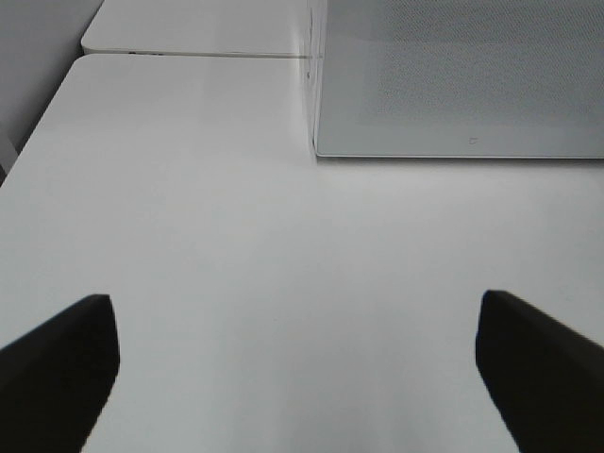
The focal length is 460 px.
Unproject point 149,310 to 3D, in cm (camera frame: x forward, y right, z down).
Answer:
(39.4, -12.7, 8.9)

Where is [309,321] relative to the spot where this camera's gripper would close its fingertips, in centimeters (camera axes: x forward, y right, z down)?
(26.6, 0.7, 6.4)

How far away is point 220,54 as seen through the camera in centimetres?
67.6

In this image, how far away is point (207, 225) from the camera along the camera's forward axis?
45.9 centimetres

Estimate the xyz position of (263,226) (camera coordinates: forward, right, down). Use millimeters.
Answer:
(457, -36, 20)

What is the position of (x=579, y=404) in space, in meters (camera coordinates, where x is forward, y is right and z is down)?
(0.083, 0.049, 0.035)

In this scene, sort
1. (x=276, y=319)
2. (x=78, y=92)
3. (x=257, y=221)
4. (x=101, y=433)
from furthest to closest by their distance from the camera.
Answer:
(x=78, y=92) > (x=257, y=221) > (x=276, y=319) > (x=101, y=433)

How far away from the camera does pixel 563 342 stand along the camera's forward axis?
92 millimetres

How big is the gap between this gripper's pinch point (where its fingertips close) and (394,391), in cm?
26.0

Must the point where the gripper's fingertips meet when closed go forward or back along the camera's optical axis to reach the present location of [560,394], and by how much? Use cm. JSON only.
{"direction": "back", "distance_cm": 3.2}

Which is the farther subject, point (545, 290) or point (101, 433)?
point (545, 290)

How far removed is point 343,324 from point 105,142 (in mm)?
353

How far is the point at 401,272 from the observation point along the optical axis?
417 millimetres

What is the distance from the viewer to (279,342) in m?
0.374

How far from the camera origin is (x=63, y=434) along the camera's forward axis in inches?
3.75

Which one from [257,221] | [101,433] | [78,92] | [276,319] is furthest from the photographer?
[78,92]

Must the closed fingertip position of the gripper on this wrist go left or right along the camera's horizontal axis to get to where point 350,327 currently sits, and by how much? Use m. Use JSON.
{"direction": "right", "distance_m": 0.041}

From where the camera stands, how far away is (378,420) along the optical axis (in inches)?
13.13

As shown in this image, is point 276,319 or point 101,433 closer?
point 101,433

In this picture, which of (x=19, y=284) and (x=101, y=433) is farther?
(x=19, y=284)

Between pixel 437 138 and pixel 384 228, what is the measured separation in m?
0.118

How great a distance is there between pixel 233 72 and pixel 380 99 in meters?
0.272

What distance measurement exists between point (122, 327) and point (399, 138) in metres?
0.319

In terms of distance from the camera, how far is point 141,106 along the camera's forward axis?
593 mm

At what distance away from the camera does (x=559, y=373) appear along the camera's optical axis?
3.50 inches

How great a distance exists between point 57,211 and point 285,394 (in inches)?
11.67

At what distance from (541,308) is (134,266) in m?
0.354
